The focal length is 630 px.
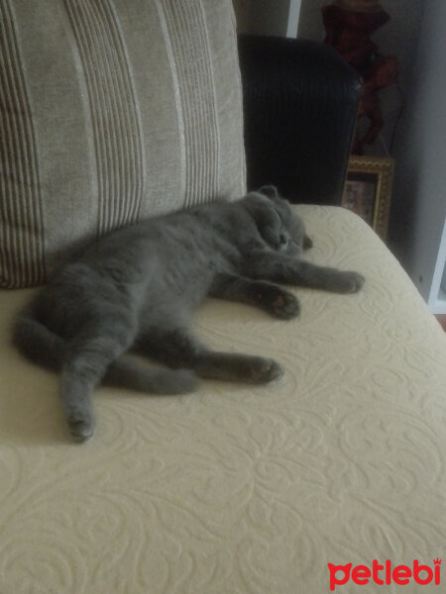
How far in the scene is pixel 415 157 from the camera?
1.89m

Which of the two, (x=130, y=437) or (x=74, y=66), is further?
(x=74, y=66)

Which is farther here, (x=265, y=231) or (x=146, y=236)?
(x=265, y=231)

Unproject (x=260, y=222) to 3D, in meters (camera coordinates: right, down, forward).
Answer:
(0.08, -0.15, 1.30)

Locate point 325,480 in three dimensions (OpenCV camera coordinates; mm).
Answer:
(120, 215, 738)

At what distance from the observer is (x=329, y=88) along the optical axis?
142 cm

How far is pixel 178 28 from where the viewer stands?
1.12 meters

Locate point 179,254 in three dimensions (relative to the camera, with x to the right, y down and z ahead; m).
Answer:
(-0.08, -0.08, 1.14)

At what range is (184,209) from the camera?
4.00 ft

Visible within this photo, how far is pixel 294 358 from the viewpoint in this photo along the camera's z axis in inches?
37.8

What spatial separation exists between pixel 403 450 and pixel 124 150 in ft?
2.15

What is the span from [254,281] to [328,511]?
511 millimetres

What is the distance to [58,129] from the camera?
1000 millimetres

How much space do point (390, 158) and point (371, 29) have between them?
1.20 feet

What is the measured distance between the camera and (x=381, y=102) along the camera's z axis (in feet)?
6.74

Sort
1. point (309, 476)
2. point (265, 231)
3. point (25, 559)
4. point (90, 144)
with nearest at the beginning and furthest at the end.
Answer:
1. point (25, 559)
2. point (309, 476)
3. point (90, 144)
4. point (265, 231)

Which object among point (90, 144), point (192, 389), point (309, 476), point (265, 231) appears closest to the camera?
point (309, 476)

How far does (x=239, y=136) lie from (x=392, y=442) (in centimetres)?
73

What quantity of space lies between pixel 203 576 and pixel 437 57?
161 cm

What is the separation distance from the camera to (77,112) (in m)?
1.01

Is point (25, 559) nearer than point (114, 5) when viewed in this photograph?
Yes

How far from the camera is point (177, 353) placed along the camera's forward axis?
957mm

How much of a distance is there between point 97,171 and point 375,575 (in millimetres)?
740
